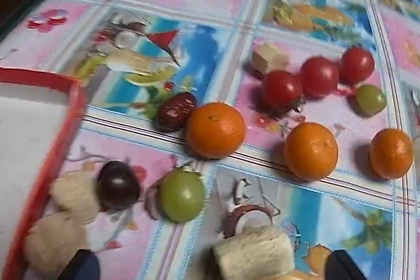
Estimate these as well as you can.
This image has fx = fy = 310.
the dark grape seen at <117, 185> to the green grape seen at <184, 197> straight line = 1.4 inches
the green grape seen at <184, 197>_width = 1.0 inches
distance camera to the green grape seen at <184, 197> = 6.2 inches
